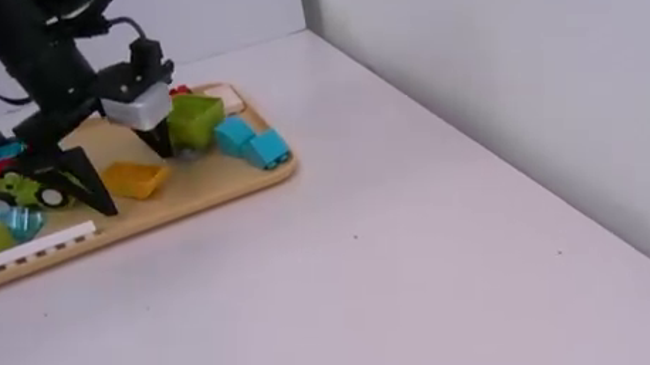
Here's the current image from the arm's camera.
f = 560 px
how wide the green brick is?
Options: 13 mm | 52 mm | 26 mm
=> 52 mm
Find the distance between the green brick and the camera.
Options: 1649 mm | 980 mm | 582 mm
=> 582 mm
